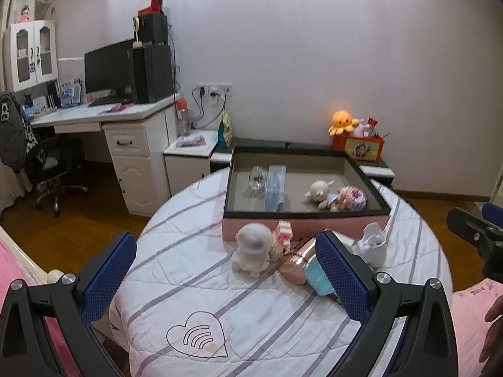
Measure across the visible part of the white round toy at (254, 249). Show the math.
True size ≈ 3.9 cm
Edge pixels: (237, 246), (268, 252)
Apparent size = √((268 − 237)² + (252 − 246)²) = 32 px
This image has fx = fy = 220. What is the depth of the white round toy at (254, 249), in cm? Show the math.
Distance = focal length × true size ÷ apparent size = 220 × 3.9 ÷ 32 = 26.8 cm
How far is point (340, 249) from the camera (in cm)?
8.4
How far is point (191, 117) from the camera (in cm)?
156.5
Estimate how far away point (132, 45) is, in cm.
110.9
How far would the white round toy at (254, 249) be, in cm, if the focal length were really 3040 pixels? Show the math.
Distance = focal length × true size ÷ apparent size = 3040 × 3.9 ÷ 32 = 370.5 cm
